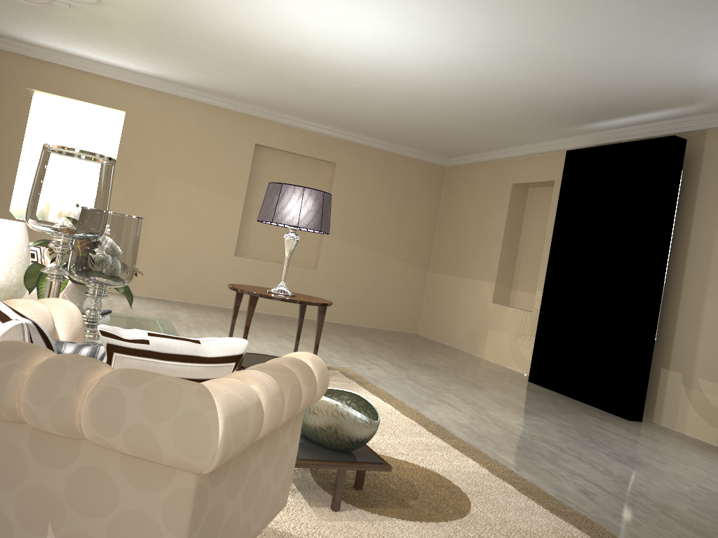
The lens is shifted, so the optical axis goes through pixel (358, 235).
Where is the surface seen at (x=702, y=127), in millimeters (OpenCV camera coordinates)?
(2593, -821, 4691)

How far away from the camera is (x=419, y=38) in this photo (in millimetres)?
4229

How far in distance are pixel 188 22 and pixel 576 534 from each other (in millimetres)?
4282

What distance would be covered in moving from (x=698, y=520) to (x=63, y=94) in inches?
256

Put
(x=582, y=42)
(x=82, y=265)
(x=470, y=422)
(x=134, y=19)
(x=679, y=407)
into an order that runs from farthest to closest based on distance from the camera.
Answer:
1. (x=134, y=19)
2. (x=679, y=407)
3. (x=582, y=42)
4. (x=470, y=422)
5. (x=82, y=265)

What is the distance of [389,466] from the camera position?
200 cm

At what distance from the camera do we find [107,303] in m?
5.76

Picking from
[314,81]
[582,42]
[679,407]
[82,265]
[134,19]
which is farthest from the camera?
[314,81]

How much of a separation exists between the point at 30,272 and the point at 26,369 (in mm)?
2011

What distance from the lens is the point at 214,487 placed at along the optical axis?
3.47ft

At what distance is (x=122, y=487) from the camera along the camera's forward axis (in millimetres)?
1005

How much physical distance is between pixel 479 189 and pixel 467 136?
0.83 metres

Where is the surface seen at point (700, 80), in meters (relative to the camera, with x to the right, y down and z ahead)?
(2.24, -1.02, 4.08)

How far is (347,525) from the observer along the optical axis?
6.09ft

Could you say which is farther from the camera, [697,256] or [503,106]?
[503,106]

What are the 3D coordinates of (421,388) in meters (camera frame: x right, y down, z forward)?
(0.44, 1.07, 4.35)

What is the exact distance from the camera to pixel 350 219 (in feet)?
25.4

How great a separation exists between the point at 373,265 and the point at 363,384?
386 centimetres

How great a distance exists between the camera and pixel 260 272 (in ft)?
24.0

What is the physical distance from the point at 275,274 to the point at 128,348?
6309 millimetres

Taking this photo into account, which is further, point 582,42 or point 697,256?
point 697,256

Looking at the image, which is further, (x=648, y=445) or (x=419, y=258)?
(x=419, y=258)

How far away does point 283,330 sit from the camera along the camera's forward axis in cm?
612
